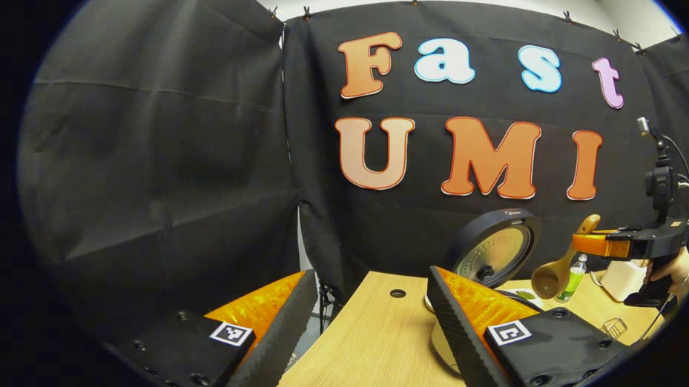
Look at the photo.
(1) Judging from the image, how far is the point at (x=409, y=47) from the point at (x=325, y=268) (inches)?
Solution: 49.5 in
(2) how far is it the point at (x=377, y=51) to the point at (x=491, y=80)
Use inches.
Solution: 19.4 in
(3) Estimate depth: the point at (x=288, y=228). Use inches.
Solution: 42.0 in
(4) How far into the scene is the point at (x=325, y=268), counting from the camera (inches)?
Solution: 47.0 in
